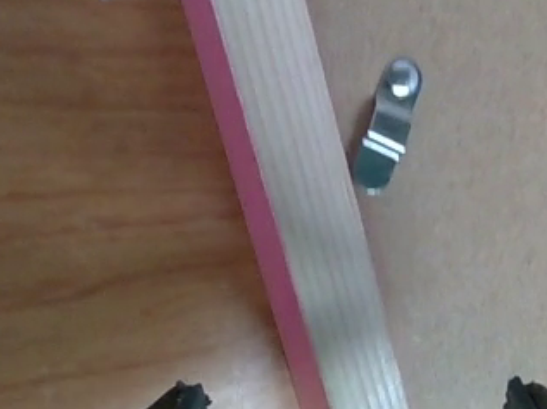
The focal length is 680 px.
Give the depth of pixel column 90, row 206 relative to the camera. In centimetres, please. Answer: 11.5 centimetres
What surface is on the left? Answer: It is a glossy brown surface with a wood grain.
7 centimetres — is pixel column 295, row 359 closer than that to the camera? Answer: No
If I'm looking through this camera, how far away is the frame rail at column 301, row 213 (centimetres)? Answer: 10.7 centimetres
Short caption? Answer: Metal tab beside a pink-edged wooden strip
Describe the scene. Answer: A pale wooden strip with a pink-red side runs diagonally through the view, with a glossy brown wood-grain surface to its left and a plain tan board to its right. A small shiny metal clip or tab is fixed to the board near the strip. Dark tips, probably the gripper's, show at the bottom edge.
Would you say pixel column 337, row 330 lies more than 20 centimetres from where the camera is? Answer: No
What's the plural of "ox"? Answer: Oxen
